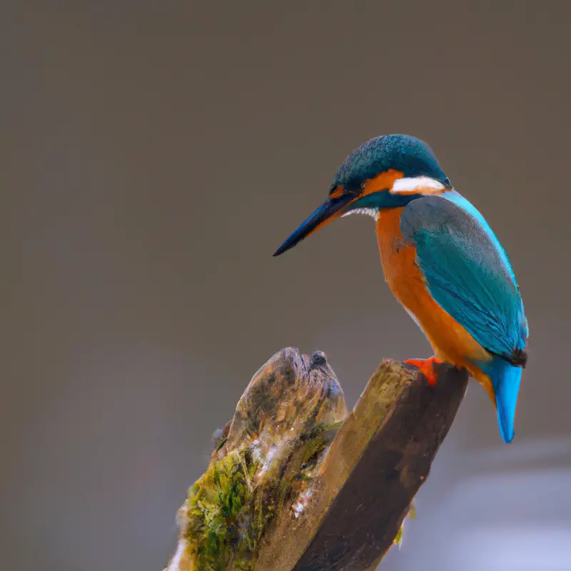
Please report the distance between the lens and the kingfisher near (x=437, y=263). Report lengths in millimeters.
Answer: ~350 mm
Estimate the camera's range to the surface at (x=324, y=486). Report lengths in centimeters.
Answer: ~34.5 cm
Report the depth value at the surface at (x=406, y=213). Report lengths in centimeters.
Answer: ~35.8 cm
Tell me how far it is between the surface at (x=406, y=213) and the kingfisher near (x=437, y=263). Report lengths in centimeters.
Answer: ~2.5 cm
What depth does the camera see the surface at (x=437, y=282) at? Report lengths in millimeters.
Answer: ~350 mm
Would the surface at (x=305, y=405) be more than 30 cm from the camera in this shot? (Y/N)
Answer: Y
